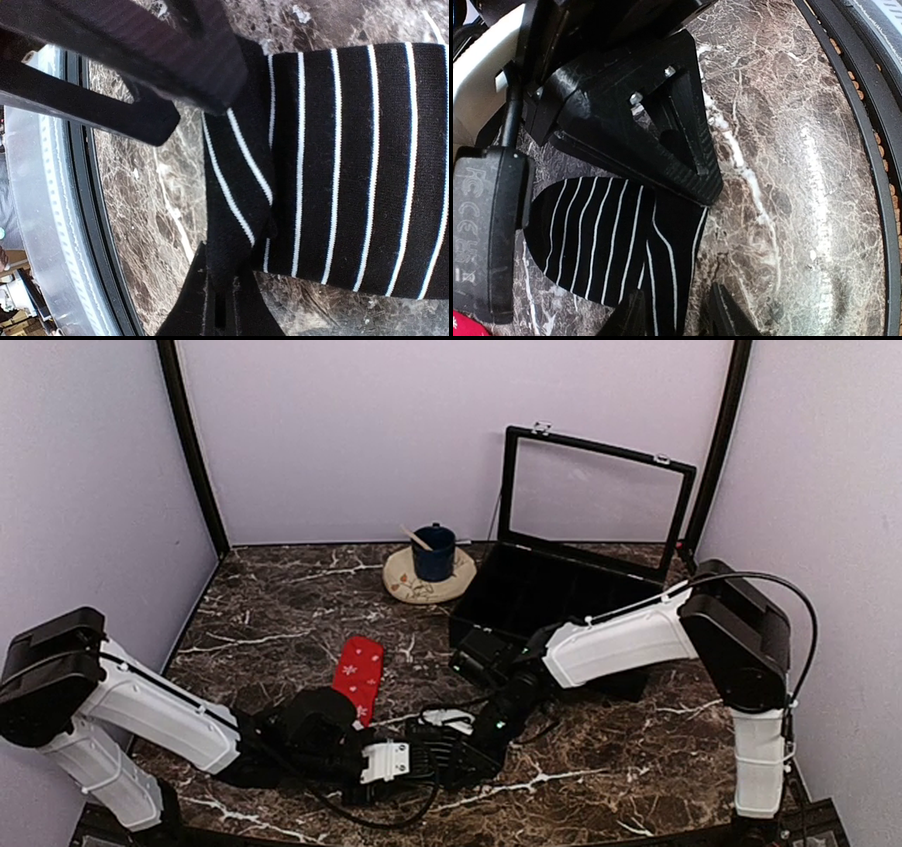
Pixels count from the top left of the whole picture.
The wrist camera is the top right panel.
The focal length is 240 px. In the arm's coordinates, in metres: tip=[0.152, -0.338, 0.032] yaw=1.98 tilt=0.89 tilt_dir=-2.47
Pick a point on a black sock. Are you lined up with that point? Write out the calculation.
Black sock: at (586, 242)
Spot straight below the gripper: (691, 290)
Error right in the image ~ -0.065 m
Error up in the image ~ 0.027 m
Image right, in the arm's axes = (cos(yaw), sin(yaw)) = (cos(1.98), sin(1.98)) = (-0.398, 0.917)
Image up, in the arm's axes = (-sin(yaw), cos(yaw)) = (-0.917, -0.398)
Move = error right * image right + error up * image up = -0.065 * (-0.398, 0.917) + 0.027 * (-0.917, -0.398) = (0.001, -0.070) m
New position = tip + move = (0.152, -0.338) + (0.001, -0.070) = (0.153, -0.408) m
Length of the move = sqrt(0.001**2 + (-0.070)**2) = 0.070 m
Lined up (within 0.02 m)? 0.070 >= 0.02, so no
